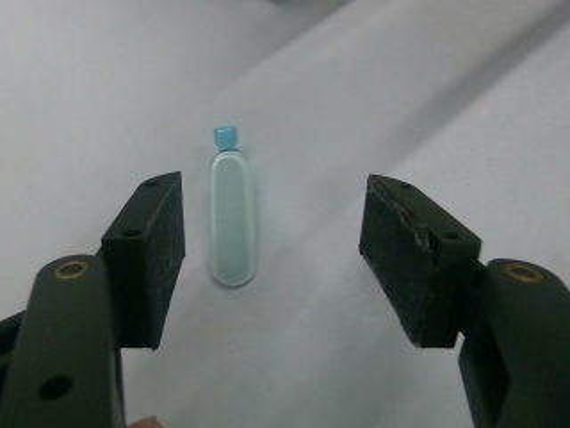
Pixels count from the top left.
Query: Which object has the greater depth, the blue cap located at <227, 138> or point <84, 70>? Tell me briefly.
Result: Point <84, 70>, by depth.
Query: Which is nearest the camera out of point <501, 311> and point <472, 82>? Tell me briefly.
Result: Looks like point <501, 311>.
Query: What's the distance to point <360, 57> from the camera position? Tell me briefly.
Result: Close to 16.1 cm.
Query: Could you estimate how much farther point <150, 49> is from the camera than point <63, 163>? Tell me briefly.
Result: 2.3 cm farther.
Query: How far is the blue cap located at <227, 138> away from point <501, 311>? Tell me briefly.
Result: roughly 10.0 cm
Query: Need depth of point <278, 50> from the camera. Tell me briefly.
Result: 16.4 cm, roughly.
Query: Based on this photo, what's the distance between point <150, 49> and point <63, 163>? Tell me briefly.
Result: ~6.4 cm
